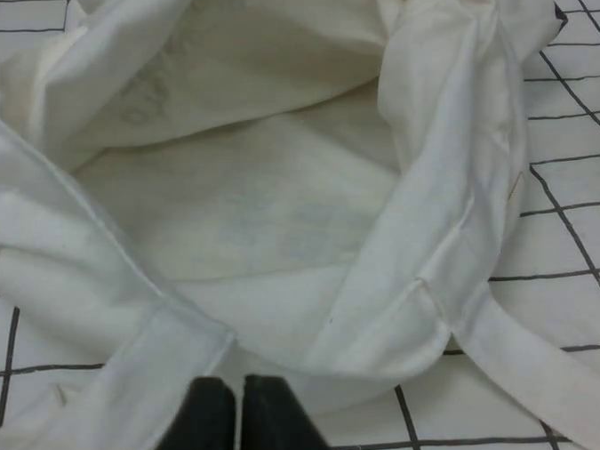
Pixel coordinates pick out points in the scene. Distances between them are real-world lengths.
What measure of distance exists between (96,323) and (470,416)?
13.5 centimetres

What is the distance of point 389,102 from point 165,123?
10.6cm

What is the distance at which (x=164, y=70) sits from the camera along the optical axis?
34.7 centimetres

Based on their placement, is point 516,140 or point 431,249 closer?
point 431,249

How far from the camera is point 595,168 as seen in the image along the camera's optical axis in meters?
0.404

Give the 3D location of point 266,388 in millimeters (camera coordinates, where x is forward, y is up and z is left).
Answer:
(109, -22, 5)

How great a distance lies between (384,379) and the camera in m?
0.272

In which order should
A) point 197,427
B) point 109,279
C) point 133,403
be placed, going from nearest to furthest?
point 197,427 → point 133,403 → point 109,279

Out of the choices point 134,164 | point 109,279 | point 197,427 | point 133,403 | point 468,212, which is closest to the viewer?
point 197,427

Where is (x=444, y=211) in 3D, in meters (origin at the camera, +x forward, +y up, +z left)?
(0.283, 0.005, -0.049)

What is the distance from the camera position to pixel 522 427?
0.947ft

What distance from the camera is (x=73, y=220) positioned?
25.0 centimetres

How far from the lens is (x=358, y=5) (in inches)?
13.18

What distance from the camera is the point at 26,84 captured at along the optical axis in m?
0.263

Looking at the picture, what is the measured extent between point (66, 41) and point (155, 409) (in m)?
0.137

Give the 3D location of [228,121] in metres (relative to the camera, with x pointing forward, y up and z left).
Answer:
(0.387, 0.050, 0.035)

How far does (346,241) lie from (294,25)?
0.314ft

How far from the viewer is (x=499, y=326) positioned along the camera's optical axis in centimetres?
29.5

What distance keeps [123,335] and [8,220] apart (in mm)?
53

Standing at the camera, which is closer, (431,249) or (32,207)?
(32,207)

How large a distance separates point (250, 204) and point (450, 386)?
124 millimetres

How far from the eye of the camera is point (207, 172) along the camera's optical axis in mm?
378

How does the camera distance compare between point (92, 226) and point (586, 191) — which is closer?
point (92, 226)
